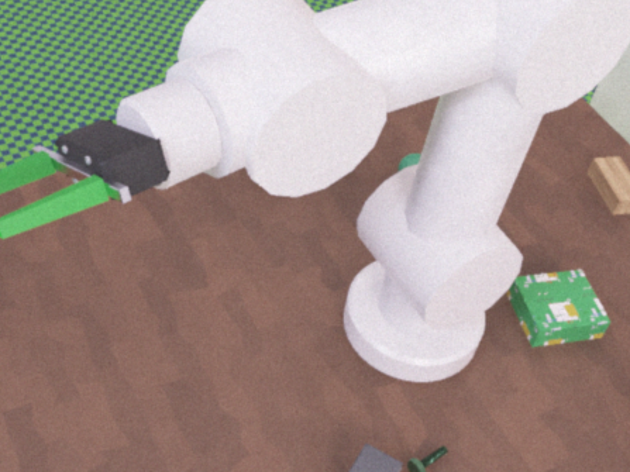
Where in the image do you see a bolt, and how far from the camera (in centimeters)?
(424, 462), 82.8 centimeters

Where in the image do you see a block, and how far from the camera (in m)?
(616, 185), 1.105 m

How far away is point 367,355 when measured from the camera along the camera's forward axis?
90.1cm

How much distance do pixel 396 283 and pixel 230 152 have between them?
28.8 cm

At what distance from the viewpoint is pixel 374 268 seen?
94.9cm

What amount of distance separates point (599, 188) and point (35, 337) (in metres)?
0.671

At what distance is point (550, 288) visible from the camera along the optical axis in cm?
97.1

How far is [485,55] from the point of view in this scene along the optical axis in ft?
2.116

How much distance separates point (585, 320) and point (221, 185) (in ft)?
1.375

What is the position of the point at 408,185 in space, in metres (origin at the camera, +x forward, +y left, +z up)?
(0.837, -0.083, 0.045)

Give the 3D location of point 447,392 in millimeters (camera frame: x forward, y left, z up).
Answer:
(899, -128, -151)

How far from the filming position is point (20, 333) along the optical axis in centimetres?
88.3

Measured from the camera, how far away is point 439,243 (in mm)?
800

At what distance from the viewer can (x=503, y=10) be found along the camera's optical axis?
0.630 metres

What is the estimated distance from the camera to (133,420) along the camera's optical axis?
835 mm
